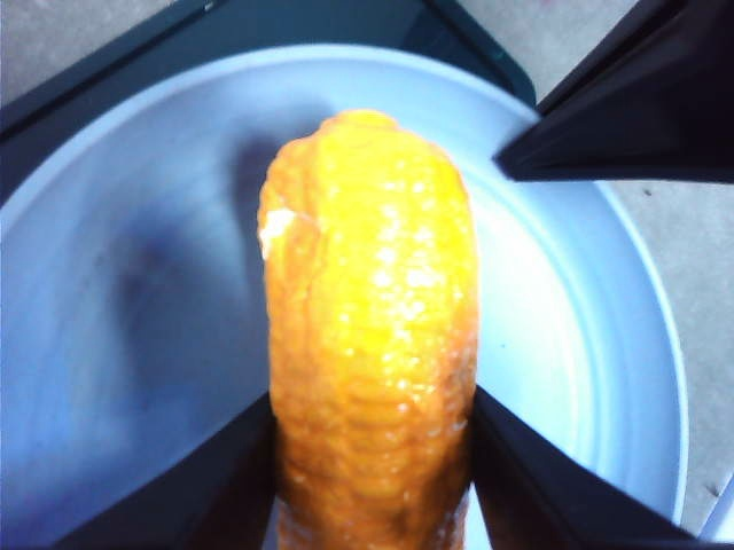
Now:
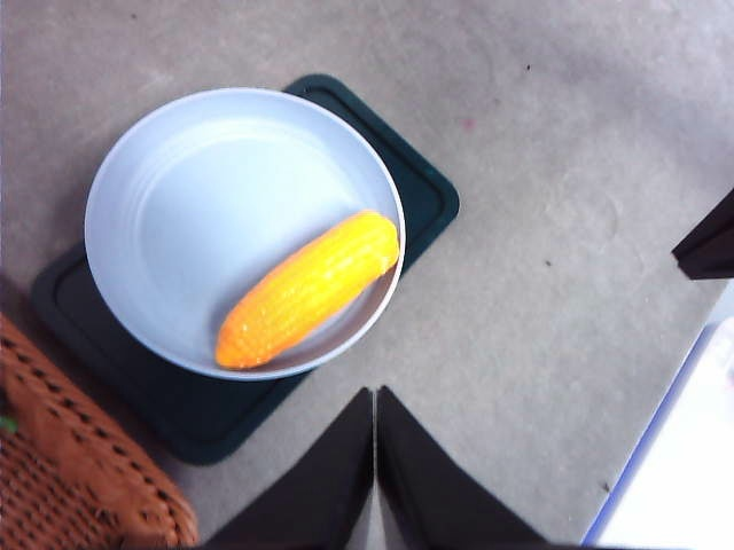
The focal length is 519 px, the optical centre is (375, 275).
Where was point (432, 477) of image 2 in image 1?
on the gripper
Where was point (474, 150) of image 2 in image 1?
[554, 34]
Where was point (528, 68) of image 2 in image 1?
out of view
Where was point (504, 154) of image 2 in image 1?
[592, 42]
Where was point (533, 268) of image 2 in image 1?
[628, 197]
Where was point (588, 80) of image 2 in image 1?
out of view
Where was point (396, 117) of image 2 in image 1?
out of view
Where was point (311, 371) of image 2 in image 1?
hidden
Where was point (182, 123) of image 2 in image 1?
out of view
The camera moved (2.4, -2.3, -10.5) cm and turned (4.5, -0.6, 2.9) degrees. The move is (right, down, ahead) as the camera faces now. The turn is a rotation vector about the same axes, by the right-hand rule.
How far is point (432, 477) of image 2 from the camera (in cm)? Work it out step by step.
In image 1: it moves with the camera, so can't triangulate
Depth ≈ 8.1 cm
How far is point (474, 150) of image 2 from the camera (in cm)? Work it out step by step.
In image 1: (554, 34)
Lens distortion: small
Without the rotation = (554, 34) rotated by (-4.5, 0.6, -2.9) degrees = (543, 73)
Parallax in y = 73 − 150 = -77 px
Pixels from centre = 73 − 275 = -202 px
Depth = (focal length × move down − pixels from centre × move ahead) ÷ parallax = (519 × (-2.3) − (-202) × (-10.5)) ÷ (-77) = (-1193.7 − 2121) ÷ (-77) = -3314.7 ÷ (-77) = 43.0 cm
